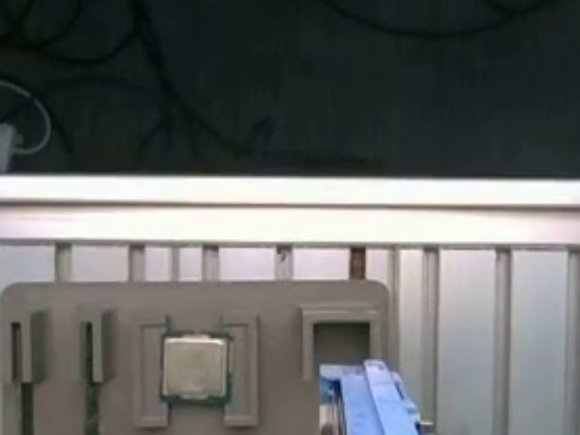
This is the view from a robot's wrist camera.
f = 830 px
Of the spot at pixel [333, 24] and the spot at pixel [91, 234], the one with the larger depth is the spot at pixel [333, 24].
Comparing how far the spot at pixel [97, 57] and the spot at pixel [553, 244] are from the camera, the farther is the spot at pixel [97, 57].
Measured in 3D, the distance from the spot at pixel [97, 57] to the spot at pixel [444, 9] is 53.3 centimeters.
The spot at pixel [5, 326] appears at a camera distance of 42.1 centimeters.
